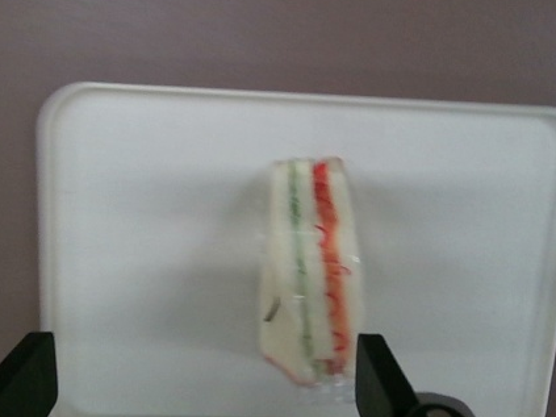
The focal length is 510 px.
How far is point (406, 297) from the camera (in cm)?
37.7
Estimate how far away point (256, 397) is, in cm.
38.6
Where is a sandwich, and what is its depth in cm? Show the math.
Location: (306, 272)
Edges: (310, 161), (310, 384)
Apparent size = 384 − 161 = 223 px
Real size ≈ 14.2 cm
Distance = focal length × real size ÷ apparent size = 510 × 14.2 ÷ 223 = 32.5 cm
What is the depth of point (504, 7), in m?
0.35
